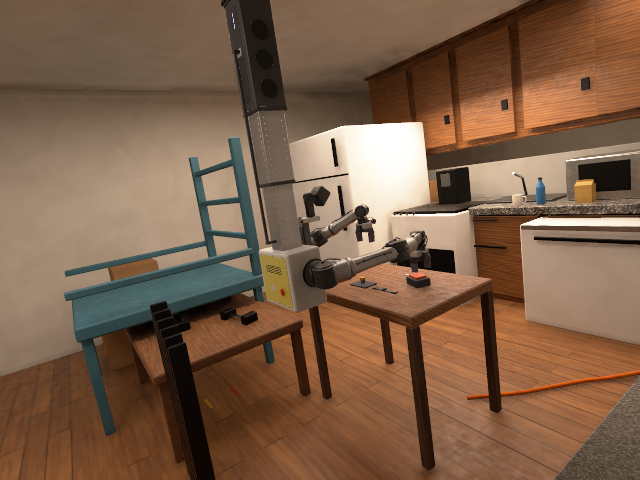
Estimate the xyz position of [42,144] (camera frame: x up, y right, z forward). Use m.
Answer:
(0.973, -2.826, 3.773)

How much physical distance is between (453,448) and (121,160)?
4198mm

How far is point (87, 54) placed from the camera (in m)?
3.107

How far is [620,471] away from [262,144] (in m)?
2.082

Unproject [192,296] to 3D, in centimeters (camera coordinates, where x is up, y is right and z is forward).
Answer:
(-40.8, -92.0, 267.2)

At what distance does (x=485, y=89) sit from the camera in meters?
3.844

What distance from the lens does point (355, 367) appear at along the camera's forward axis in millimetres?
2821

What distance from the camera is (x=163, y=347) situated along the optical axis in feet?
5.706

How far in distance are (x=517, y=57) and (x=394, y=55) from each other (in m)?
1.368

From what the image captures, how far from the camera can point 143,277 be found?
2471mm

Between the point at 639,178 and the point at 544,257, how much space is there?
847 millimetres

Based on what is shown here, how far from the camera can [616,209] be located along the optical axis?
2679mm

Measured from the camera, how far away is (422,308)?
171.7 cm

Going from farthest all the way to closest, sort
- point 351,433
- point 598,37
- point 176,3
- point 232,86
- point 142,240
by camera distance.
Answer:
point 232,86
point 142,240
point 598,37
point 176,3
point 351,433

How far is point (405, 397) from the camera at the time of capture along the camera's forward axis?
2.359m

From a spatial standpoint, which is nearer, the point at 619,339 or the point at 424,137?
the point at 619,339

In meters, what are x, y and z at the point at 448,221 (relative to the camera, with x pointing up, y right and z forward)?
(0.179, 1.241, 3.578)

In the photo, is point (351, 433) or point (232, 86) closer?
point (351, 433)

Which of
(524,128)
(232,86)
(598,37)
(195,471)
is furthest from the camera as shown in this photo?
(232,86)

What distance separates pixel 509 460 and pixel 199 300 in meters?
2.101

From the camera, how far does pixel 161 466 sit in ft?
6.785

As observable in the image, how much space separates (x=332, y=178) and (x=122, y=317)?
251.0 cm
